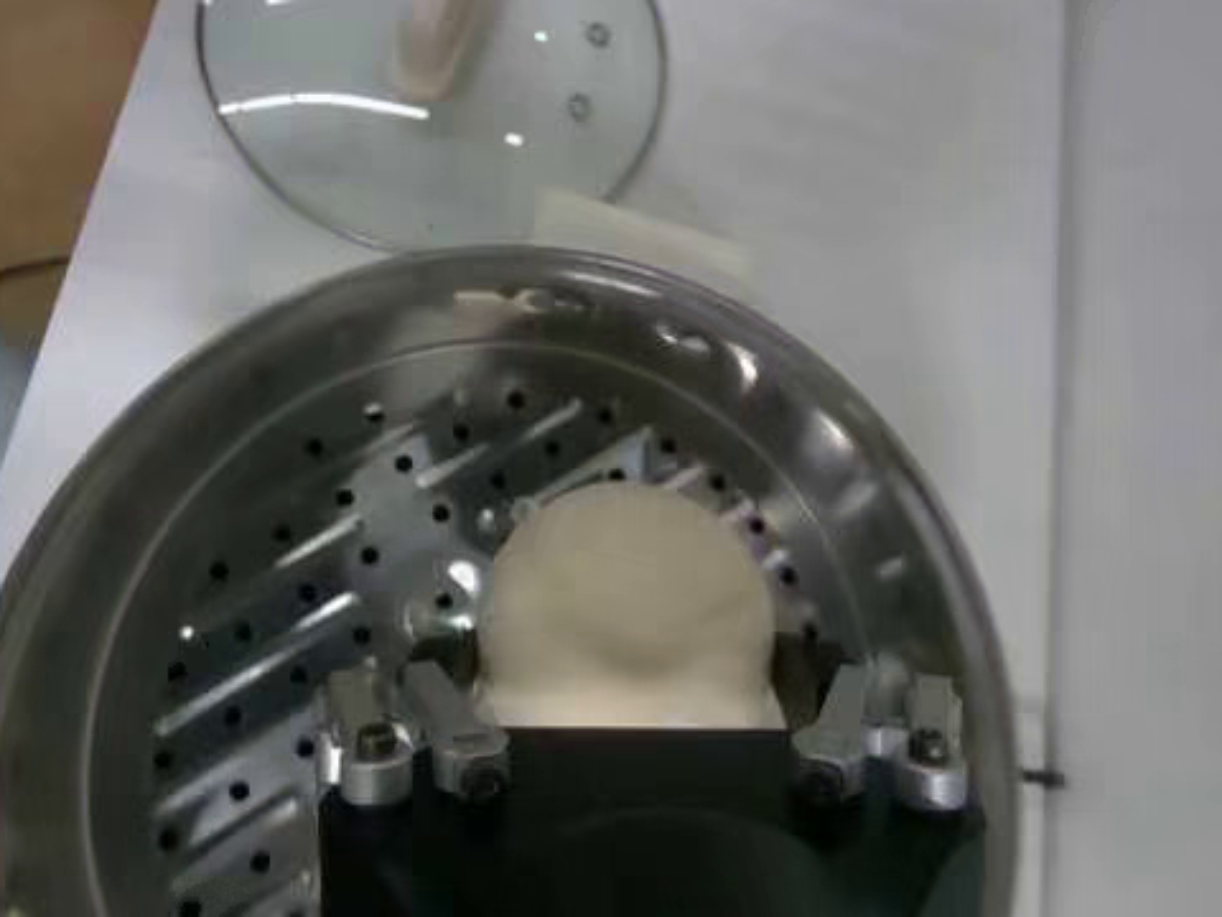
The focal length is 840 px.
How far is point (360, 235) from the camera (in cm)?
45.6
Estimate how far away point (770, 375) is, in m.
0.294
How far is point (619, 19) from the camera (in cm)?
50.6
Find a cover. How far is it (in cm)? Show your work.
Location: (528, 95)
Endpoints: (220, 115), (660, 115)
Size in the image = 660 - 220 = 440 px
Real size ≈ 25.1 cm
Depth = focal length × real size / size in the image = 840 × 25.1 / 440 = 47.9 cm
